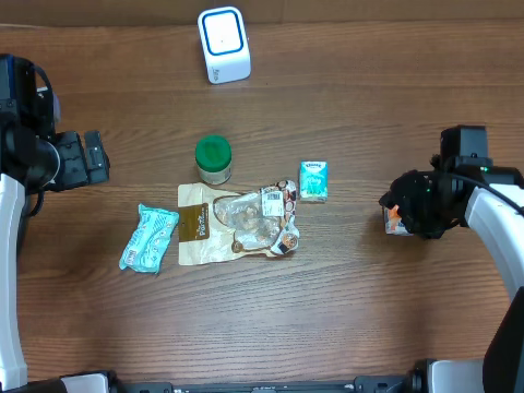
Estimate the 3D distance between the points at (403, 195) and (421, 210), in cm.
4.0
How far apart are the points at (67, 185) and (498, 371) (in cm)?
50.7
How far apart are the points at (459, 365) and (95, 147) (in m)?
0.524
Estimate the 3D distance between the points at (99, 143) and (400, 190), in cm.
45.5
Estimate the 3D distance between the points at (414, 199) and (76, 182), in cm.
49.4
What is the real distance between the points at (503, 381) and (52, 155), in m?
0.516
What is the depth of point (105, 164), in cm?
63.1
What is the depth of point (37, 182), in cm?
56.2
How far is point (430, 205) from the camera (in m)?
0.728
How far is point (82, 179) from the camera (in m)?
0.608
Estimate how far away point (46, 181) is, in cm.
57.7
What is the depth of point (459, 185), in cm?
61.8
